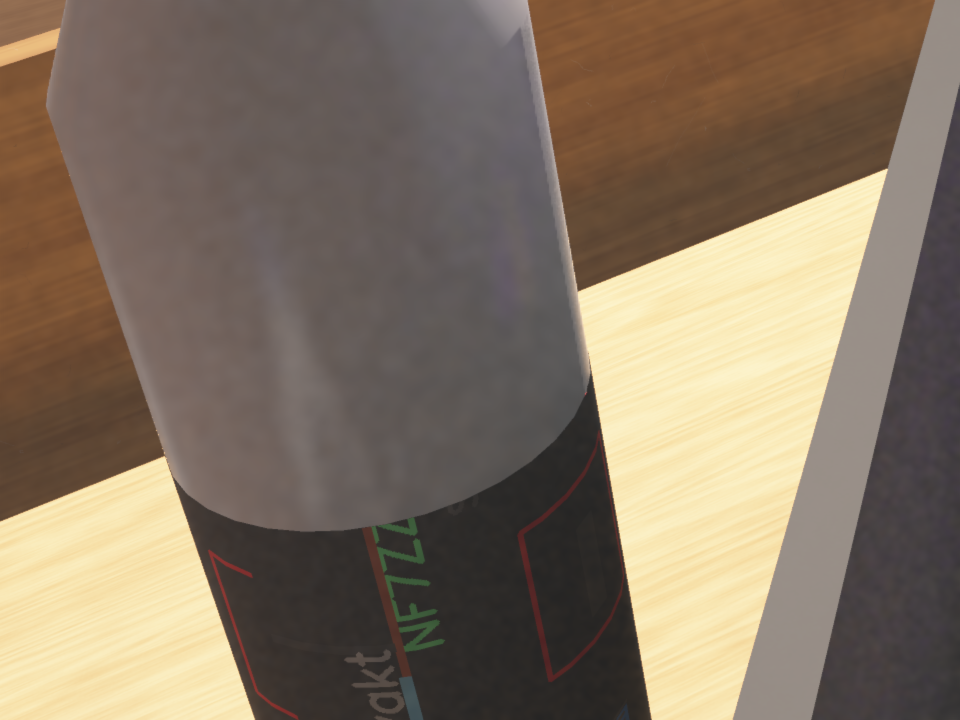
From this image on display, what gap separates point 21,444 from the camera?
2.209 ft

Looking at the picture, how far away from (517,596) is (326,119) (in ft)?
0.35

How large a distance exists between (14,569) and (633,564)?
0.21 meters

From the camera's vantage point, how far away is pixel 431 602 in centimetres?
32.6

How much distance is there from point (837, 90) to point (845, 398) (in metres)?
0.49

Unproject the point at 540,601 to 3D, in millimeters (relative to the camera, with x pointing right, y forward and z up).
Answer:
(12, 338, -47)

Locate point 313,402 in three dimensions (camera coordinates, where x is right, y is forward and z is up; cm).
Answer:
(-2.9, 30.1, -0.7)

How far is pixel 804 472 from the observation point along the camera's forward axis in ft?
0.93

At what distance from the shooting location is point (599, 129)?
28.40 inches

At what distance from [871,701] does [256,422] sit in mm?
116

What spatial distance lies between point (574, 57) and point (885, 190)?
359mm

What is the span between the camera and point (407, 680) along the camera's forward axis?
336mm

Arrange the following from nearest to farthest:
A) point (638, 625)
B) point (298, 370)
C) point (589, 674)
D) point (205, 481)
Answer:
point (298, 370)
point (205, 481)
point (589, 674)
point (638, 625)

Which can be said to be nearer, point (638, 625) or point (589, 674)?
point (589, 674)

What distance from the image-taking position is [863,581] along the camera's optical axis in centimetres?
27.8

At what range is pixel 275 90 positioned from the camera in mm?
274

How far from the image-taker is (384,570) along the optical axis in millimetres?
321

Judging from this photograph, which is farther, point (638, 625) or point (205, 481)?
point (638, 625)

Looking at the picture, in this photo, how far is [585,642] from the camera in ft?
1.16

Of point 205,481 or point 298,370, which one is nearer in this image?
point 298,370

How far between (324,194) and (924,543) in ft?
0.50

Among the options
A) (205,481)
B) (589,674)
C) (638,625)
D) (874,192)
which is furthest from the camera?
(874,192)

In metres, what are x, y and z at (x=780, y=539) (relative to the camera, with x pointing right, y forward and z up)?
(0.092, 0.533, -0.055)
